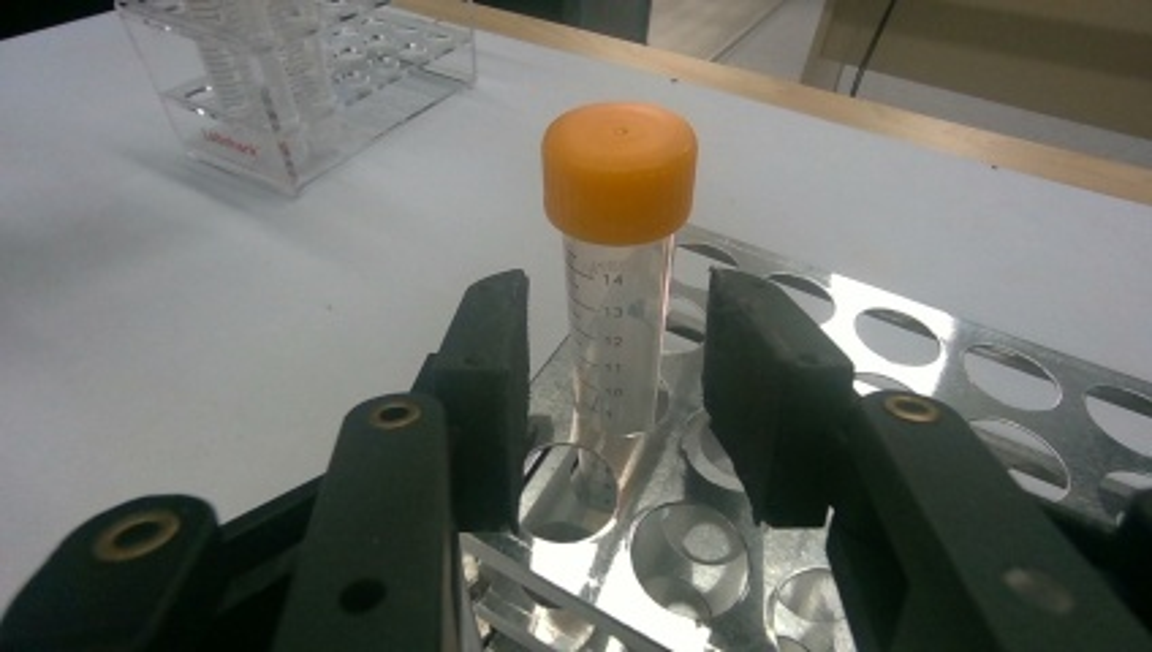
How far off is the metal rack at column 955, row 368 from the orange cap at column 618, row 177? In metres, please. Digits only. 0.096
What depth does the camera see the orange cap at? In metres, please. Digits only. 0.073
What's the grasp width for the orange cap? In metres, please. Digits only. 0.020
